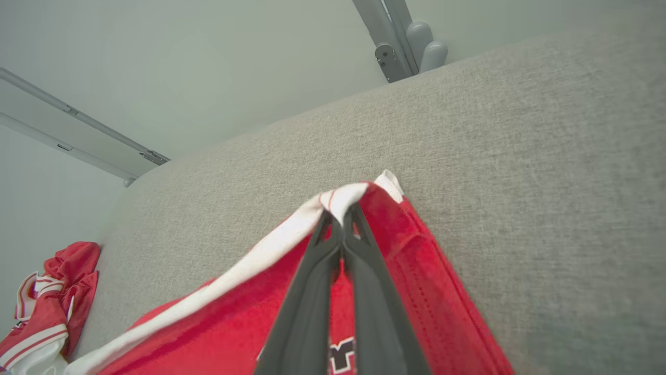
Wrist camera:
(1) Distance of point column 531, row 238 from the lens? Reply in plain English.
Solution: Looking through the camera, point column 531, row 238 is about 0.098m away.
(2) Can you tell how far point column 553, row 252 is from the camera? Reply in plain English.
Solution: Along the camera's viewing axis, point column 553, row 252 is 0.092m out.
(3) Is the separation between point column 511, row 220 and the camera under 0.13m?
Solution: Yes.
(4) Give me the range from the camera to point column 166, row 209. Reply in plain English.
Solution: The distance from the camera to point column 166, row 209 is 0.297m.
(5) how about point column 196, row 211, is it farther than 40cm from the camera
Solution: No.
